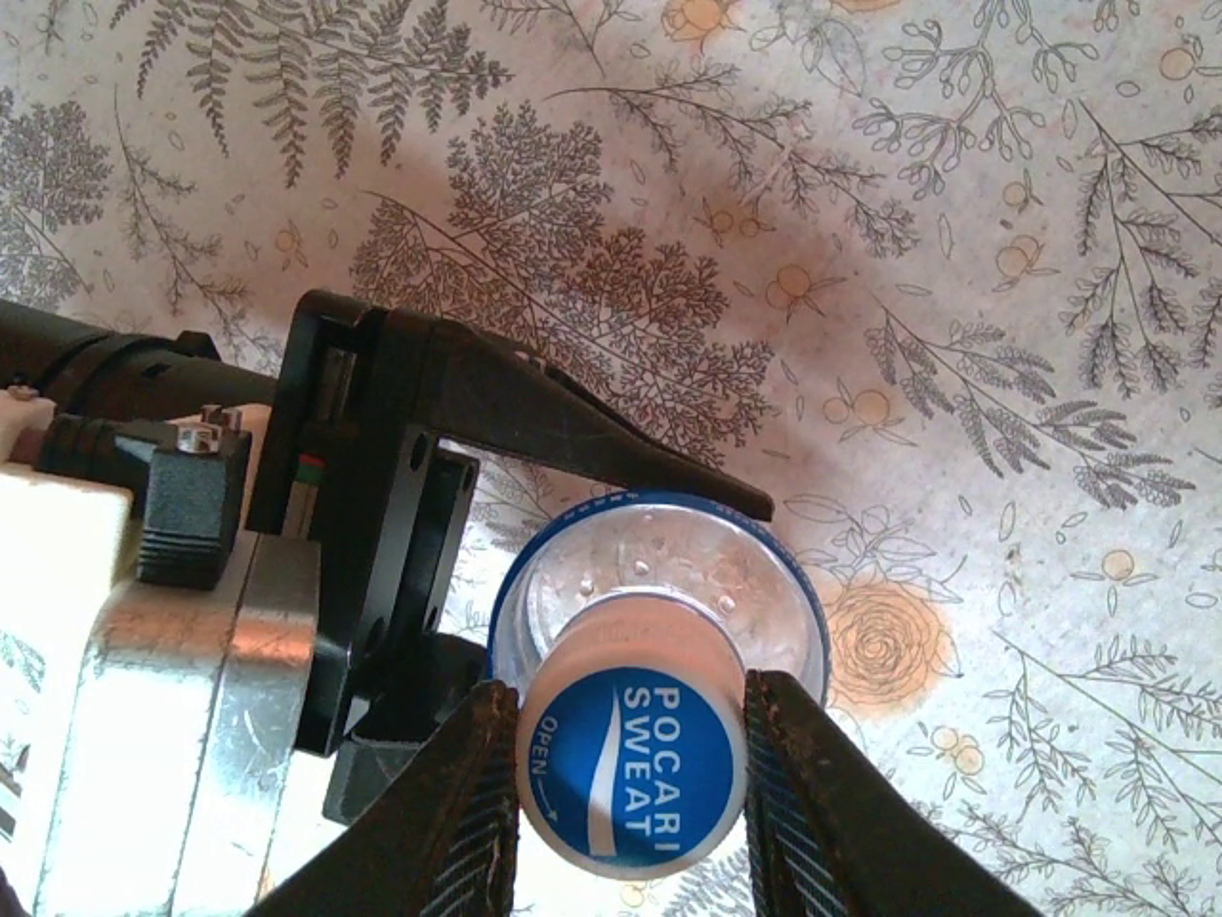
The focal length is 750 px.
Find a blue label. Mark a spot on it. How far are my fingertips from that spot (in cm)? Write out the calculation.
Where the fingertips would meet: at (629, 714), depth ≈ 9.6 cm
Blue label: at (631, 765), depth ≈ 8.9 cm
Ahead = object depth - fingertip depth = 8.9 - 9.6 = -0.7 cm
Right of the fingertips ≈ 0.0 cm
Down from the fingertips ≈ 0.4 cm
Straight-line distance = √(ahead² + right² + down²) = √((-0.7)² + 0.0² + 0.4²) = 0.8 cm
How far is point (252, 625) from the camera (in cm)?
8.6
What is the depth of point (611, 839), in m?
0.09
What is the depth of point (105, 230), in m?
0.28
